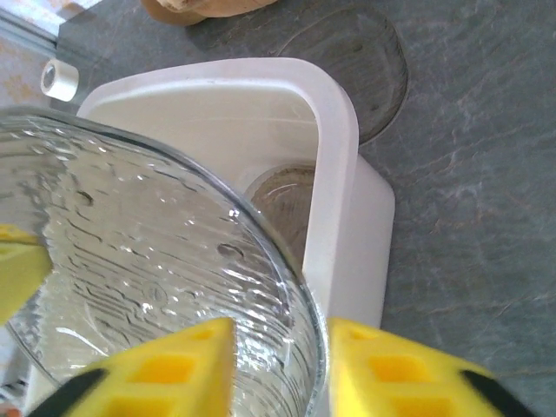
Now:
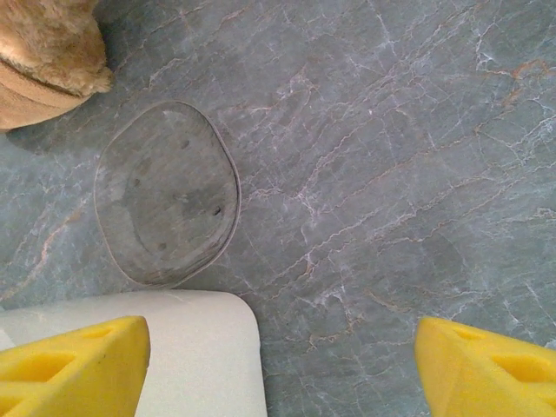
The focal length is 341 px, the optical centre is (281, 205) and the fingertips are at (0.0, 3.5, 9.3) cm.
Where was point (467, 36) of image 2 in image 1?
out of view
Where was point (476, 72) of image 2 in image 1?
out of view
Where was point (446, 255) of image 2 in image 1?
out of view
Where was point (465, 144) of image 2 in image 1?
out of view
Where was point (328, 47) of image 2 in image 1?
out of view
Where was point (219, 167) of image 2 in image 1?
[386, 71]
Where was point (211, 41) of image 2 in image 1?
out of view
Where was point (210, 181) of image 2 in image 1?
[375, 82]
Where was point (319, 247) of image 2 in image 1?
[466, 148]
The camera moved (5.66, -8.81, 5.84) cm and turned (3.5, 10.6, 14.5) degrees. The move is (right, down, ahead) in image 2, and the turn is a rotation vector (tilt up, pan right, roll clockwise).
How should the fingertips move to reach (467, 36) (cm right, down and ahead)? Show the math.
In image 1: out of view, so can't triangulate
Depth by eye ≈ 20.9 cm
Right of the camera ≈ 11.6 cm
Down from the camera ≈ -10.5 cm
From the fingertips = (right, down, depth) - fingertips = (11.6, -10.5, 20.9) - (0.0, 3.5, 9.3) = (11.6, -14.0, 11.6) cm
If I closed now, would that point be between the fingertips? no
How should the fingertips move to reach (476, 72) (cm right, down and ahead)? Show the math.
In image 1: out of view, so can't triangulate
Depth by eye ≈ 20.6 cm
Right of the camera ≈ 11.9 cm
Down from the camera ≈ -8.2 cm
From the fingertips = (right, down, depth) - fingertips = (11.9, -8.2, 20.6) - (0.0, 3.5, 9.3) = (11.9, -11.7, 11.3) cm
If I closed now, would that point be between the fingertips? no
